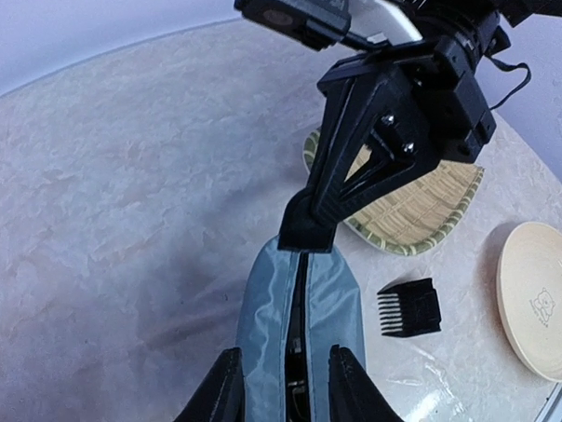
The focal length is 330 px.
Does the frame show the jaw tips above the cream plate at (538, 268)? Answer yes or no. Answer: No.
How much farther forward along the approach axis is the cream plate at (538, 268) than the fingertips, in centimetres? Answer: 18.0 centimetres.
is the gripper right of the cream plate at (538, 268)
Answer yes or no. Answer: No.
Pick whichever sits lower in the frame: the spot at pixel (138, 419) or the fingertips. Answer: The spot at pixel (138, 419).
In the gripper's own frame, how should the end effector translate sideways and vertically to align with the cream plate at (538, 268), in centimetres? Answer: Right by 31.6 centimetres, then down by 12.8 centimetres.
